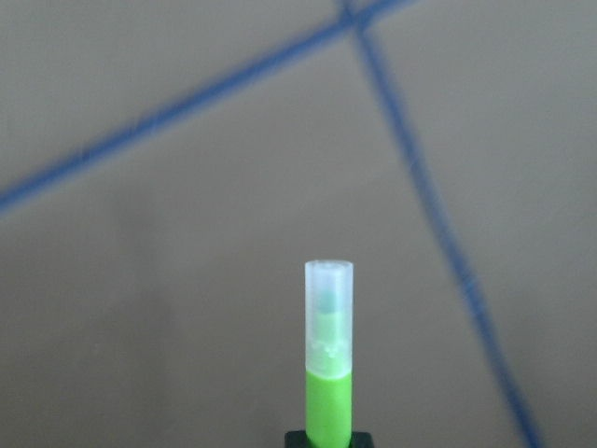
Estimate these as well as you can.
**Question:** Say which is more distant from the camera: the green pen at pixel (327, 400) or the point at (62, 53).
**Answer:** the point at (62, 53)

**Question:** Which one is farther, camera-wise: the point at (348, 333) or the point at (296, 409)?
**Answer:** the point at (296, 409)

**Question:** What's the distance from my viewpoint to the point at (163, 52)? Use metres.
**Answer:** roughly 0.235 m

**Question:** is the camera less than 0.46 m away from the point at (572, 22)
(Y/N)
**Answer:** Y

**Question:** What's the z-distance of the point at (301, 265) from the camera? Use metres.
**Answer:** roughly 0.249 m

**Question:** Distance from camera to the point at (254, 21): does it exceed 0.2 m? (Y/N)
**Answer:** Y

